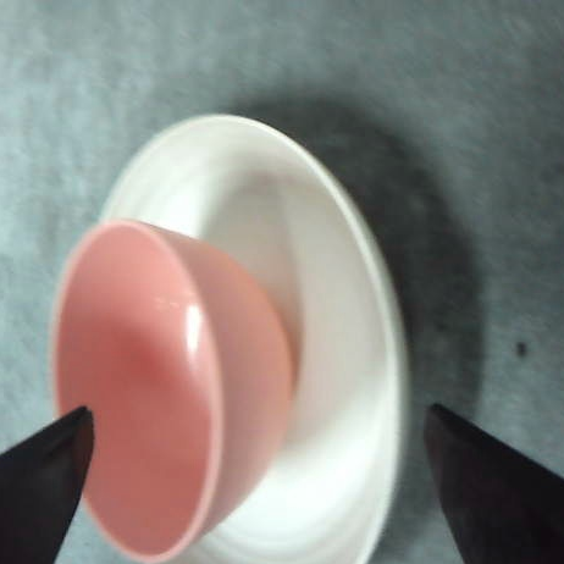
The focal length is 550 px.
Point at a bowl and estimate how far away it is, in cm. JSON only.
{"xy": [164, 391], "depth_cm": 25.2}
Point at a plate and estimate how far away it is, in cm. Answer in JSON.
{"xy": [347, 365], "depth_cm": 19.0}
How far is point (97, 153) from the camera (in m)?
0.343
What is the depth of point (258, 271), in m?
0.225
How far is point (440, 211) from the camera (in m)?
0.169
